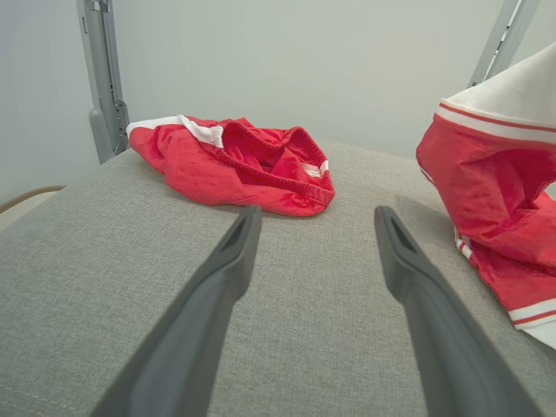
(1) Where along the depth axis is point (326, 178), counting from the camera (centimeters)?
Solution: 34.3
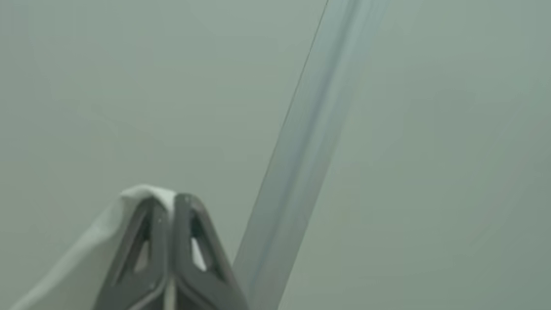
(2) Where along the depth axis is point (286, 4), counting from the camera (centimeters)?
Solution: 44.2
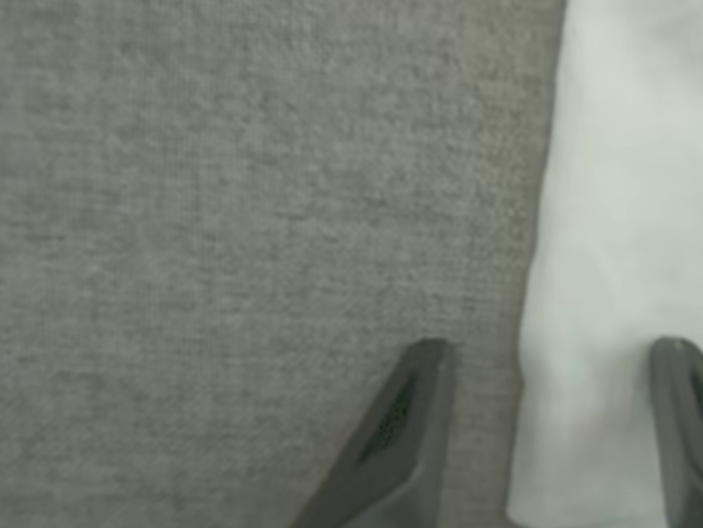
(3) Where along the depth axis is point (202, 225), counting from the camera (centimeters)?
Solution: 10.0
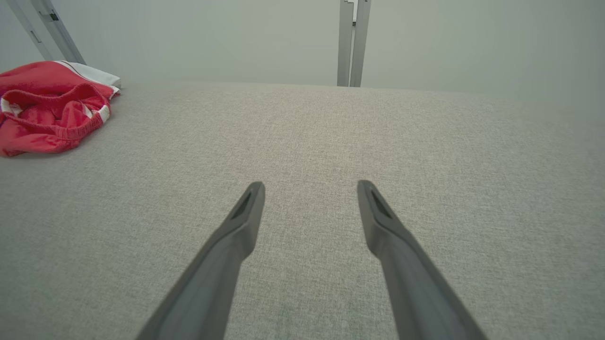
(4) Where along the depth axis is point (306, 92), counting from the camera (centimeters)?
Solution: 42.8
